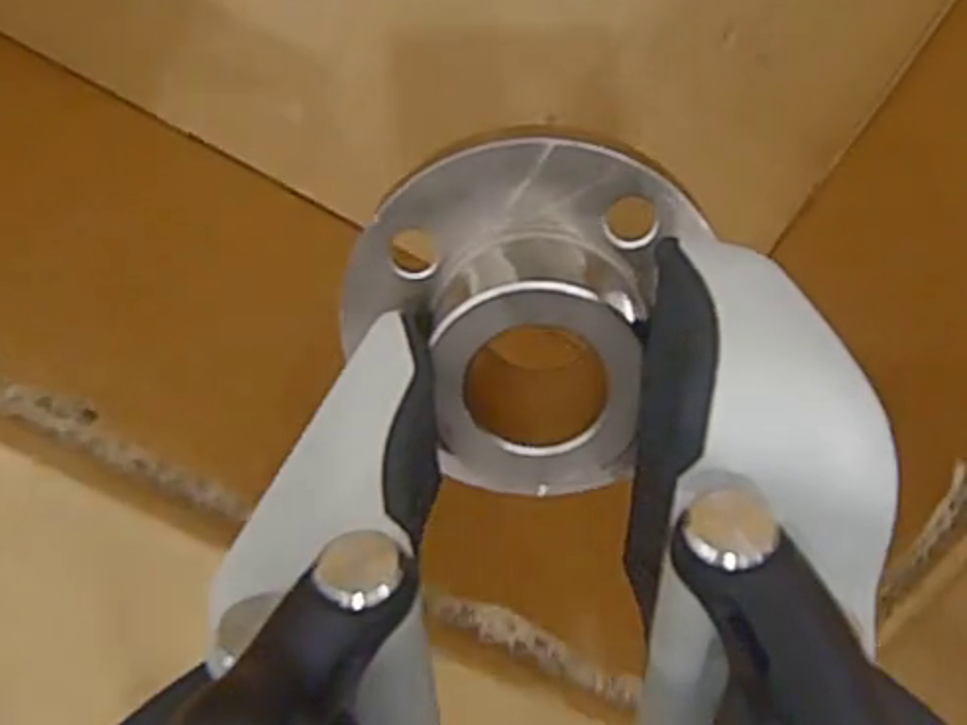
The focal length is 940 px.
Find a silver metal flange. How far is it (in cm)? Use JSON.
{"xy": [529, 374], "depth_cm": 13.0}
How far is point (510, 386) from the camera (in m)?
0.130
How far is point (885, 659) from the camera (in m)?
0.170
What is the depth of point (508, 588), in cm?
18.5
